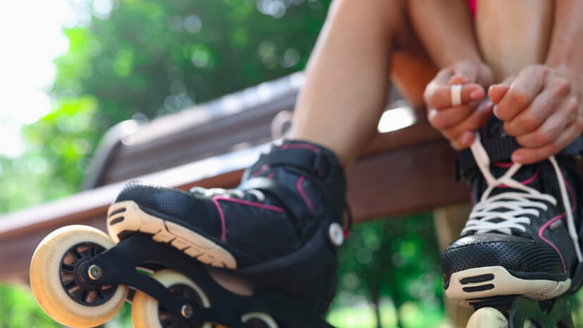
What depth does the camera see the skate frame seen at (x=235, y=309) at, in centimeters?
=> About 83.3 cm from the camera.
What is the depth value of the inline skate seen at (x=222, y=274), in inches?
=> That's 33.0 in.
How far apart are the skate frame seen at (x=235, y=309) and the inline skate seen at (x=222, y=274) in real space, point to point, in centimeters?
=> Looks like 3.2 cm.
